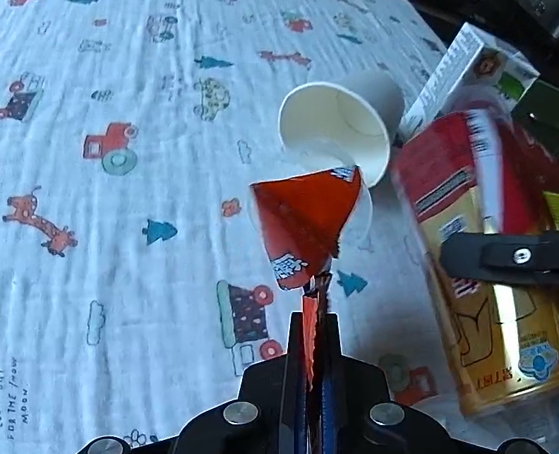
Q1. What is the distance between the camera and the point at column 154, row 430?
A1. Around 16.4 cm

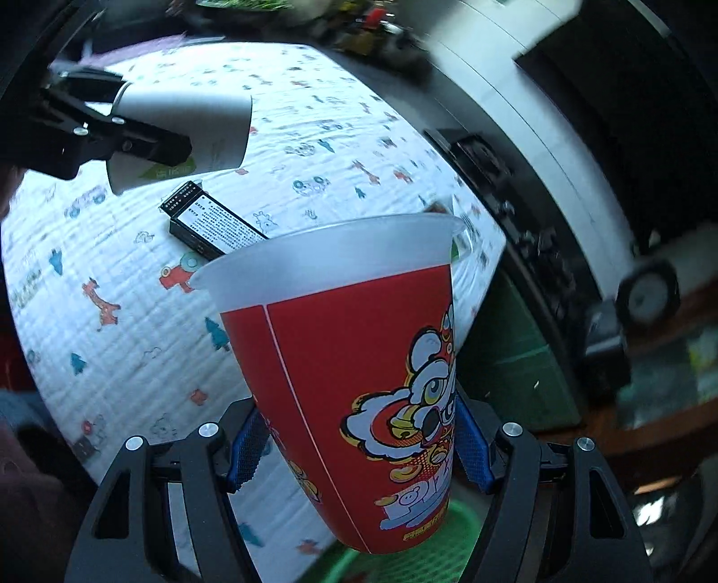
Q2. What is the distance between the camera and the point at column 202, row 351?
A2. Around 19.3 cm

